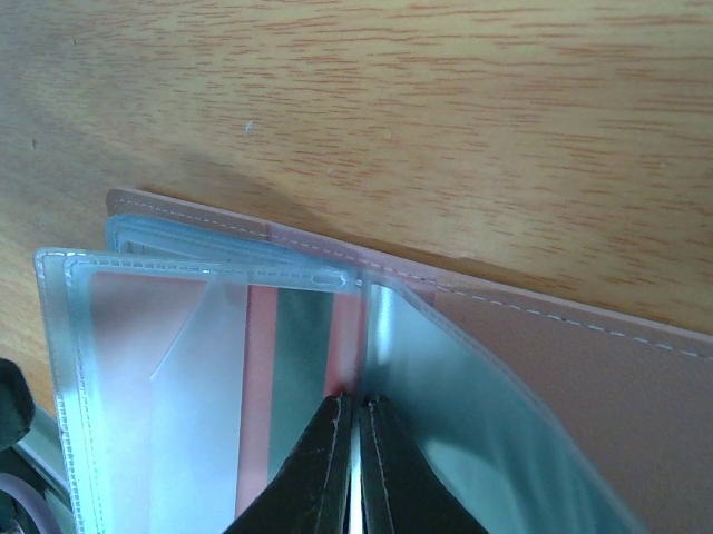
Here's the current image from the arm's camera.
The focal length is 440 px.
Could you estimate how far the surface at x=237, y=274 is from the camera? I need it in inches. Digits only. 3.5
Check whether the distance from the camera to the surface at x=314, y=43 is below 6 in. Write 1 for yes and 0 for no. 1
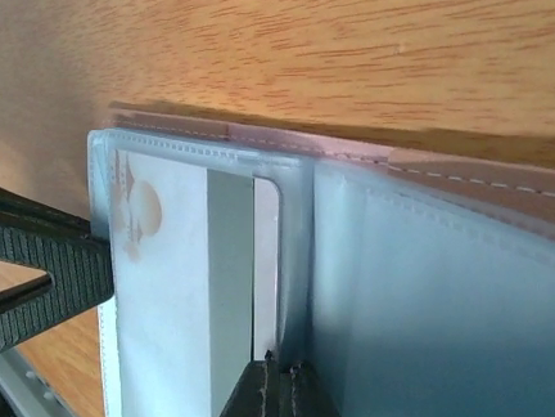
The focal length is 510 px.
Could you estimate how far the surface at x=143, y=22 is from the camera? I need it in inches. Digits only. 5.0
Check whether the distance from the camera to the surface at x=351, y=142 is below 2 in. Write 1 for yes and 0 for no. 0
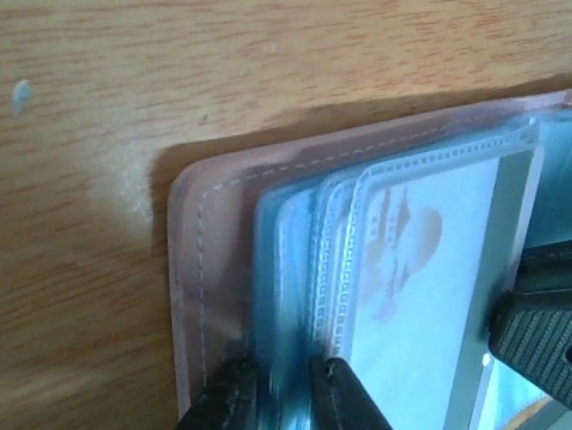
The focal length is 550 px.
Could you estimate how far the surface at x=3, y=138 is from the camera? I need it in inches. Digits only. 2.4
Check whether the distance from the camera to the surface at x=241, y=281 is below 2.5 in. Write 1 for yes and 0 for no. 0
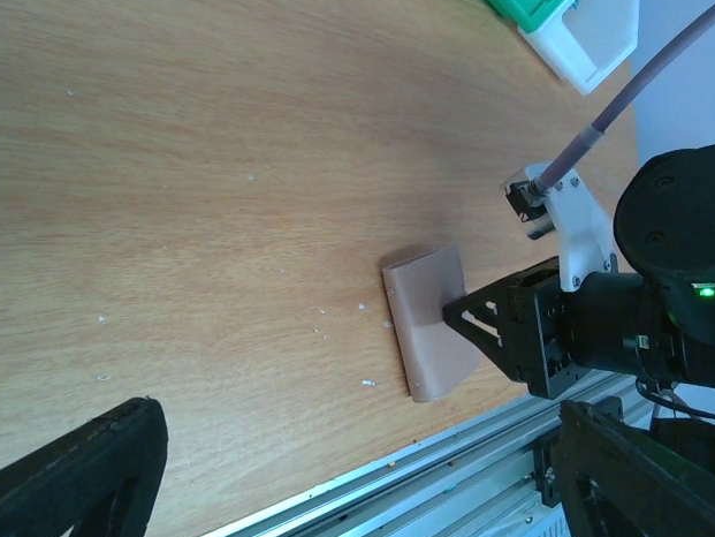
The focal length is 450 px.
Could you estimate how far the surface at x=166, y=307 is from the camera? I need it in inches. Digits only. 9.5
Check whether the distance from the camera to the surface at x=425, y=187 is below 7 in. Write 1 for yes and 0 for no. 0
